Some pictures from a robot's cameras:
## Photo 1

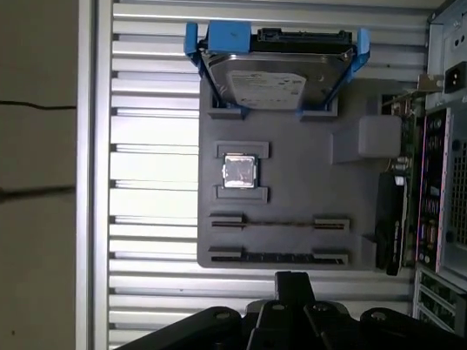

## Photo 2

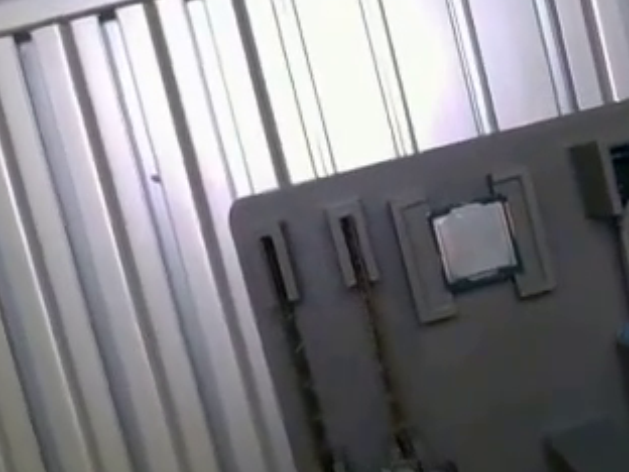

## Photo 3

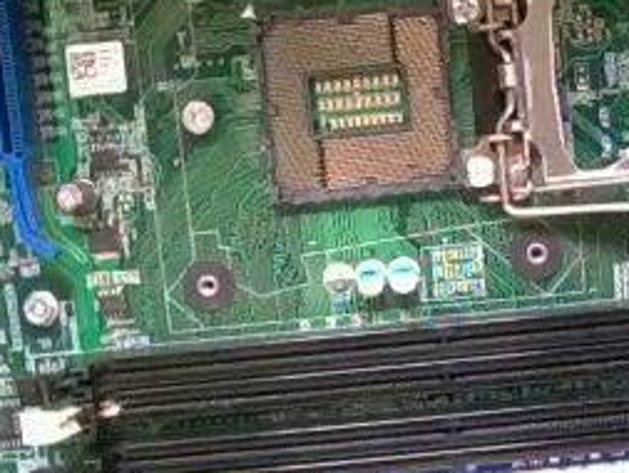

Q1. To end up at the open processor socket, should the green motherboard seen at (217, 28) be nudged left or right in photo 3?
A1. Right

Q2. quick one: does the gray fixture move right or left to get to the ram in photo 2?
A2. Left

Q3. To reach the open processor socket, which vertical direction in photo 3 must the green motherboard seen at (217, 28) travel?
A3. Down

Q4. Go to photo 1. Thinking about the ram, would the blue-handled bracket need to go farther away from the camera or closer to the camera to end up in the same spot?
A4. Farther

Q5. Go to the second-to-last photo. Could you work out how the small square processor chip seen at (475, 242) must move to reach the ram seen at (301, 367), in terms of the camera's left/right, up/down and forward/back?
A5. 7.8 cm left, 5.7 cm down and 1.1 cm forward

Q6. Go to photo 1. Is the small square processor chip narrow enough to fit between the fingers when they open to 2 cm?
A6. No

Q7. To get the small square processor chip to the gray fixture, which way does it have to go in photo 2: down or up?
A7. Down

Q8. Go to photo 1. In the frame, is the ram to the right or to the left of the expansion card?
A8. Left

